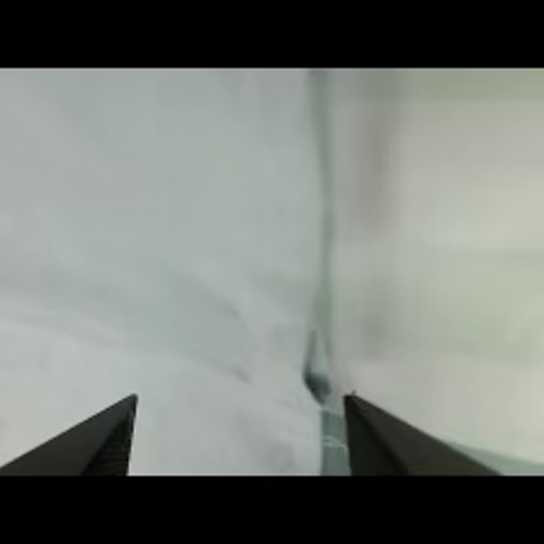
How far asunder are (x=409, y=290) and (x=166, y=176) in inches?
4.06

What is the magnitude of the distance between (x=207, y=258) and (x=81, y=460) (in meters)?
0.11

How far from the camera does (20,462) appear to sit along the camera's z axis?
137 mm

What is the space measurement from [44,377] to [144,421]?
0.273 ft

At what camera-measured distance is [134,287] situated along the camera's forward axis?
0.27m

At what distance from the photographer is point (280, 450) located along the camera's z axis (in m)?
0.29

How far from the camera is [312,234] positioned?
0.20 metres

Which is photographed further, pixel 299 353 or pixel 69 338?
pixel 69 338

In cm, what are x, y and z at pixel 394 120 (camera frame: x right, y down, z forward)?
(4.6, -5.3, 16.3)

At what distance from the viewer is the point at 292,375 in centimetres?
25.1

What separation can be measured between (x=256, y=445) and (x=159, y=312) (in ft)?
0.29

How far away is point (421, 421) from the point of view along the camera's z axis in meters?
0.23

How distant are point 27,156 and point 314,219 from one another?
14.3 centimetres

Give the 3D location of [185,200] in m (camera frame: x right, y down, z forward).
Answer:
(-0.020, -0.041, 0.223)

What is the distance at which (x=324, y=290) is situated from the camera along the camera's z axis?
0.21m

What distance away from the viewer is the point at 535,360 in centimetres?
18.7

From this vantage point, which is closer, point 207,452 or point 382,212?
point 382,212

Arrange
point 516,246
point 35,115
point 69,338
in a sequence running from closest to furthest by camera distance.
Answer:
point 516,246
point 35,115
point 69,338

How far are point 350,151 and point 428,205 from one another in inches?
1.16

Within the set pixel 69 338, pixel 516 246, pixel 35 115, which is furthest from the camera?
pixel 69 338

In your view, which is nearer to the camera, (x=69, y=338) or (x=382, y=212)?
(x=382, y=212)

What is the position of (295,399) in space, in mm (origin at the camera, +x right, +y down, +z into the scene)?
(27, 45, 259)

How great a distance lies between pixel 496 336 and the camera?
18.9cm
